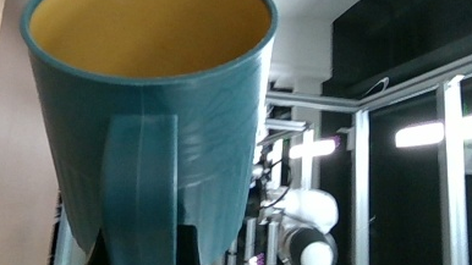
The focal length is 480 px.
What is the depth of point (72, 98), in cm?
12.2
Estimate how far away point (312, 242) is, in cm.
101.7
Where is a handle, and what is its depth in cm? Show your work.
Position in the image: (140, 153)
Endpoints: (103, 224), (175, 224)
Size in pixels = 175 − 103 = 72 px
Actual size ≈ 1.7 cm
Depth = focal length × actual size ÷ size in pixels = 480 × 1.7 ÷ 72 = 11.3 cm
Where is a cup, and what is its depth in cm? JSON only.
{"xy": [151, 51], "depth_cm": 19.0}
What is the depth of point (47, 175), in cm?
155.9
